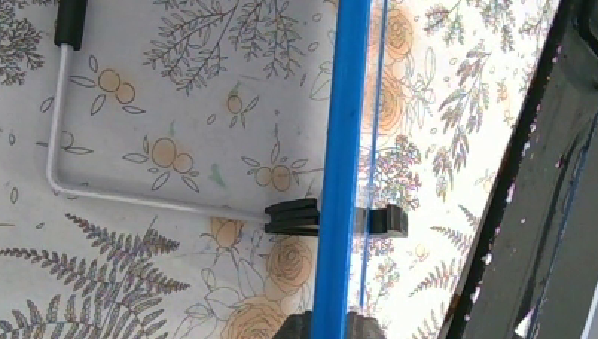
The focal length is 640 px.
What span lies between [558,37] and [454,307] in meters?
0.213

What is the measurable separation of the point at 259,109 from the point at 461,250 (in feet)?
0.525

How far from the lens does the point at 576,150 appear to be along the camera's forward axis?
1.512ft

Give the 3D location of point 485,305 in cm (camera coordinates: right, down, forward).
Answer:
(12.0, 8.7, 39.5)

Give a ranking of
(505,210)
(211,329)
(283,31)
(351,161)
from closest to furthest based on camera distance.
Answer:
(351,161) < (211,329) < (283,31) < (505,210)

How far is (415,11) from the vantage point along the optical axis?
38.2cm

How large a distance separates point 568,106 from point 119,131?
1.069 feet

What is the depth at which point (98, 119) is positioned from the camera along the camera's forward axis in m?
0.273

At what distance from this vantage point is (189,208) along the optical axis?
0.945 feet

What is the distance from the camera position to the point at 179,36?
11.66 inches

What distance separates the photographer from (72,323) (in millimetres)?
258

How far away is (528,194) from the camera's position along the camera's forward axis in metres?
0.426

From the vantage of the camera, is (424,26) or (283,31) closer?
(283,31)

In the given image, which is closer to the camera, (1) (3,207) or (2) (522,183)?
(1) (3,207)

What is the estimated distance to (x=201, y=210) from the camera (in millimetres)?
291

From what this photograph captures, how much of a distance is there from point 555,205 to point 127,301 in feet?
1.010

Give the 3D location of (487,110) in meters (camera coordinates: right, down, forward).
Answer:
(0.121, -0.037, 0.410)

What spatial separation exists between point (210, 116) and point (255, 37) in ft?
0.153

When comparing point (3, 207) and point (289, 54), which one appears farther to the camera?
point (289, 54)

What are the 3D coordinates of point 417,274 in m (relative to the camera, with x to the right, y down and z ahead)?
(0.069, 0.061, 0.366)

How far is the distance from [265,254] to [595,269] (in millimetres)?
289

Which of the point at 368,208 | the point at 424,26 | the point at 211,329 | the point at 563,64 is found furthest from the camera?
the point at 563,64

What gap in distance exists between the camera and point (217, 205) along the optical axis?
0.978ft
